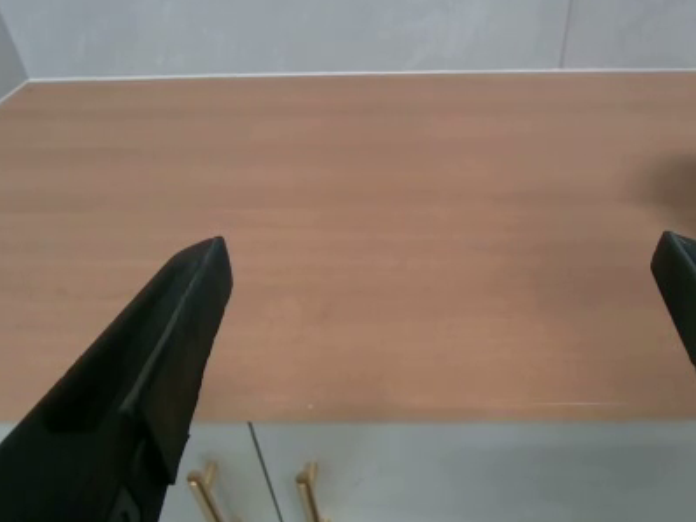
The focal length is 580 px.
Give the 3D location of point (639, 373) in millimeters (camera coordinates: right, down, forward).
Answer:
(205, 79, 375)

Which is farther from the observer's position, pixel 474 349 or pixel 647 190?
pixel 647 190

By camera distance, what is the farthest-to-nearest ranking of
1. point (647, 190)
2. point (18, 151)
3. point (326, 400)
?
point (18, 151) → point (647, 190) → point (326, 400)

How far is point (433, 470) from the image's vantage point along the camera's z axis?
432mm

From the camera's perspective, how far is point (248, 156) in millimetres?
665

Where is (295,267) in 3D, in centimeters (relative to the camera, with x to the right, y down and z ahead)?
(-4.3, 0.5, 49.4)

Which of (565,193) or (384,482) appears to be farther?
(565,193)

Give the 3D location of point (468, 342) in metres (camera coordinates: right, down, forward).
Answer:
(0.091, 0.060, 0.411)

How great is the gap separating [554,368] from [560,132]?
0.40m

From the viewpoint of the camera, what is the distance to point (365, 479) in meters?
0.44

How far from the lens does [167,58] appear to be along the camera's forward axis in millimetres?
868

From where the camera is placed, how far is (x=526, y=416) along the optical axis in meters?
0.36

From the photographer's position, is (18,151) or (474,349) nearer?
(474,349)

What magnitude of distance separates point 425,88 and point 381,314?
47.5 cm

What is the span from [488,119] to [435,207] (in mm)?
225

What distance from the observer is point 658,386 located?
14.35 inches

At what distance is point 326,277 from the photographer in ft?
1.58

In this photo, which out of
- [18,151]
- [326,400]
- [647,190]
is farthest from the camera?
[18,151]

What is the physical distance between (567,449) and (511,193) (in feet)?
0.88

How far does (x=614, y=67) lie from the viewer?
2.696ft

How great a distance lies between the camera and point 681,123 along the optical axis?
68.7 centimetres

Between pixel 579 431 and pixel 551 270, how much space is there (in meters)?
0.14

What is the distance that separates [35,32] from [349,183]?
569 mm
